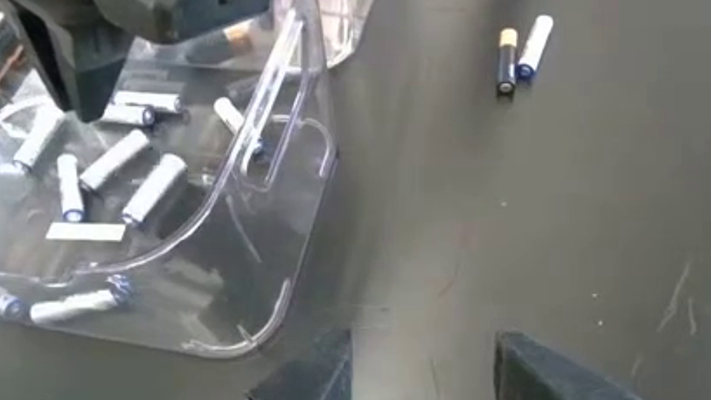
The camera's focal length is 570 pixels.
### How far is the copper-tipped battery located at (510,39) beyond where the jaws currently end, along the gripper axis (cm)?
Roughly 24.9 cm.

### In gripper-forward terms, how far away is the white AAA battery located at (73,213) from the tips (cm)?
19.4 cm forward.

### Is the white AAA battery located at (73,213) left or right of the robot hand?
Pretty sure it's left.

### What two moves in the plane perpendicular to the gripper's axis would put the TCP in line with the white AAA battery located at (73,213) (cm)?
Aligning the claw with the white AAA battery located at (73,213) in the gripper frame takes 17.2 cm to the left and 2.3 cm down.

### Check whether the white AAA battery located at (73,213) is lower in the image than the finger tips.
No.

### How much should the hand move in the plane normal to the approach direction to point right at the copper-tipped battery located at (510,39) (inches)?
Move the gripper 2.6 in to the right and 2.6 in up.

